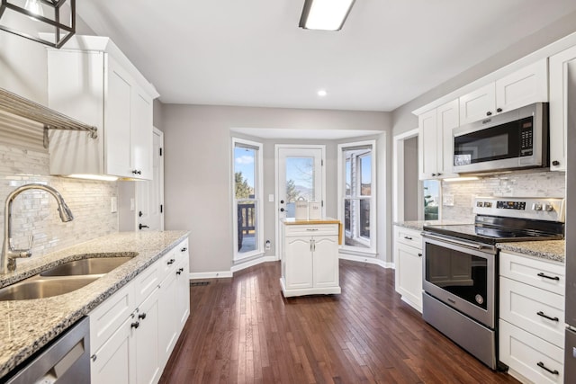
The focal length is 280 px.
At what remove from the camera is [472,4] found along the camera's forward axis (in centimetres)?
192

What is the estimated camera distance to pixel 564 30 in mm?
2064

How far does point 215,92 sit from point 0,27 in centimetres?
254

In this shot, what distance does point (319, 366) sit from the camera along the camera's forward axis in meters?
1.99

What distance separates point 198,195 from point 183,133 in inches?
36.0

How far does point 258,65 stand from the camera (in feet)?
9.21

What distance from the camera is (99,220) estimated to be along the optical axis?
7.50 ft

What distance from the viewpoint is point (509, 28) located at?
7.26ft

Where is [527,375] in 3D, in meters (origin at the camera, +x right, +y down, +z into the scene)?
(1.51, 1.15, 1.73)

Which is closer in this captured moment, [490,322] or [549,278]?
[549,278]

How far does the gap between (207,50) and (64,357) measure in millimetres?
2454

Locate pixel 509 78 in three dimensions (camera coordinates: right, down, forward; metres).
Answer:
(1.75, -0.89, 2.18)

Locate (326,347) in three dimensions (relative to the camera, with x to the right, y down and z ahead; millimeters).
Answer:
(308, 1252, 2219)

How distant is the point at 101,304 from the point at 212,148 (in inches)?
123

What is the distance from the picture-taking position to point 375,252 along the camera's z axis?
15.5 ft

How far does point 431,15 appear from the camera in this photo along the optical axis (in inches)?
80.4

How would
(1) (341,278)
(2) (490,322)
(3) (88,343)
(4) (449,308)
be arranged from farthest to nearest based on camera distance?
(1) (341,278), (4) (449,308), (2) (490,322), (3) (88,343)

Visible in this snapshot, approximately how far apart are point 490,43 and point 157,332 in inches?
137

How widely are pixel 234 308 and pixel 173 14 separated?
2.72 m

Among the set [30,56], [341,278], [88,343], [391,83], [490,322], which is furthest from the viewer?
[341,278]

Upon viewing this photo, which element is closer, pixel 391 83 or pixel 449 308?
pixel 449 308

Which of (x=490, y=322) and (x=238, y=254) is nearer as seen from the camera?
(x=490, y=322)

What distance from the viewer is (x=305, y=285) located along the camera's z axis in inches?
127
